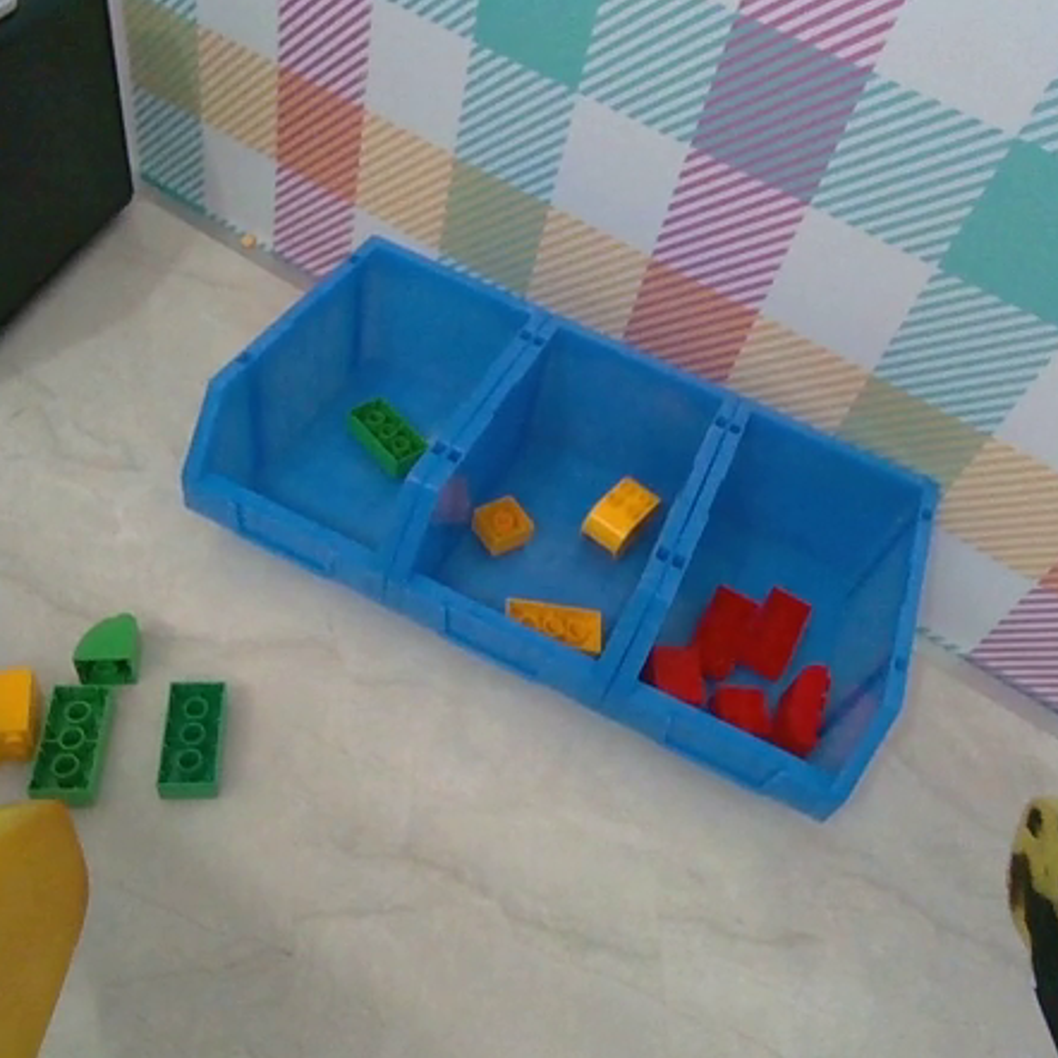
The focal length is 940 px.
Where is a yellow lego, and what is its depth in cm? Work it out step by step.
Position in the image: (3, 709)
Edges: (2, 671), (2, 759)
Apparent size = 759 - 671 = 88 px
Real size ≈ 4.8 cm
Depth = focal length * real size / apparent size = 940 * 4.8 / 88 = 51.3 cm
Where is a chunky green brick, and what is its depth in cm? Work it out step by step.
Position in the image: (195, 709)
Edges: (187, 798), (197, 683)
Apparent size = sqrt((197 - 187)^2 + (798 - 683)^2) = 115 px
Real size ≈ 6.6 cm
Depth = focal length * real size / apparent size = 940 * 6.6 / 115 = 53.9 cm
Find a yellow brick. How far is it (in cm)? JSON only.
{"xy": [630, 503], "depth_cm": 68.9}
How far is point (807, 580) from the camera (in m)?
0.72
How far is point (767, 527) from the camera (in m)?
0.73
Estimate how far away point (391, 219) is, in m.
0.79
